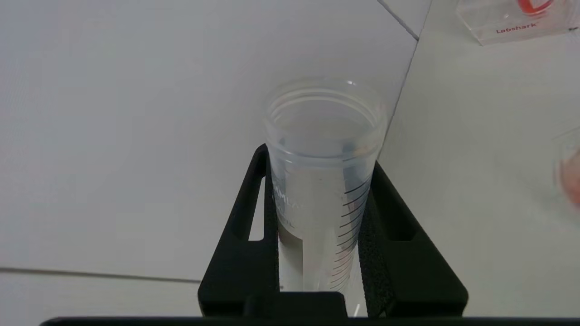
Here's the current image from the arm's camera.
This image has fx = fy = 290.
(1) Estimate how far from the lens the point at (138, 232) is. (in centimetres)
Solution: Roughly 29.0 centimetres
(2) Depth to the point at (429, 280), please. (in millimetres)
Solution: Roughly 66 millimetres
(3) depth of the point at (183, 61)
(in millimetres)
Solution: Roughly 286 millimetres
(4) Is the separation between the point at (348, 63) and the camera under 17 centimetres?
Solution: Nope
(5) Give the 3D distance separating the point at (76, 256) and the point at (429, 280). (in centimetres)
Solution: Roughly 30.9 centimetres
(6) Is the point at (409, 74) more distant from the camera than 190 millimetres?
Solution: Yep
